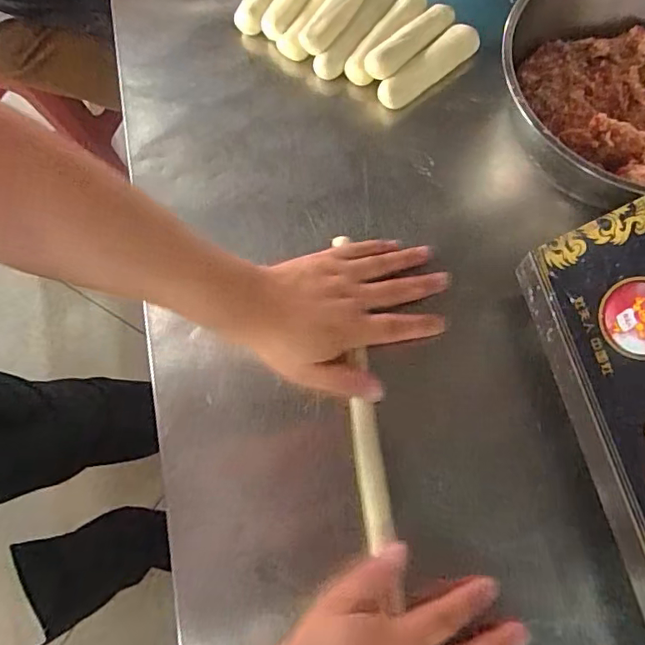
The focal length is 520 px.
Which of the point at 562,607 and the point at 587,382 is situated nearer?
the point at 587,382

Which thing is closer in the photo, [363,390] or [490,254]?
[363,390]

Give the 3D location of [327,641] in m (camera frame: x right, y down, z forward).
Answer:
(0.008, 0.203, 0.373)

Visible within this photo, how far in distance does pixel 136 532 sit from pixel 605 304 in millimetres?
980

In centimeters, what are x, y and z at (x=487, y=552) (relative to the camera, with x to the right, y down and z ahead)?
(13.5, 17.6, 42.2)

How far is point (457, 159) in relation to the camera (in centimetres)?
49.3

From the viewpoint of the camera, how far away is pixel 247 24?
0.54m

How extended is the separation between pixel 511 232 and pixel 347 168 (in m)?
0.20

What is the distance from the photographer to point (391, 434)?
1.620 ft

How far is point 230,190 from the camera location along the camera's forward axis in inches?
19.94

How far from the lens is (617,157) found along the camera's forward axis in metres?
0.42

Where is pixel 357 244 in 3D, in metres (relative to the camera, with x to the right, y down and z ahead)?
(0.035, -0.074, 0.454)

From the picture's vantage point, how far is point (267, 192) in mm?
505

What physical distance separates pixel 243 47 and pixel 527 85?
12.50 inches

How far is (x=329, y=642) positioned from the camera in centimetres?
37.3

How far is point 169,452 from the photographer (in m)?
0.47

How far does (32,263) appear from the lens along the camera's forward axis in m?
0.36

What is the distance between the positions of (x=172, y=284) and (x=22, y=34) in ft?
2.55

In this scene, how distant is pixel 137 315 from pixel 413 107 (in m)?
1.08

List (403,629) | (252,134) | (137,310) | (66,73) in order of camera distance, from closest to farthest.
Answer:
(403,629) < (252,134) < (66,73) < (137,310)

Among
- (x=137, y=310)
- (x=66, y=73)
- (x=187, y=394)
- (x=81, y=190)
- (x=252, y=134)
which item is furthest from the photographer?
(x=137, y=310)

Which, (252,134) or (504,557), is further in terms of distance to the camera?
(252,134)

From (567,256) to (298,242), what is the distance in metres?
0.24
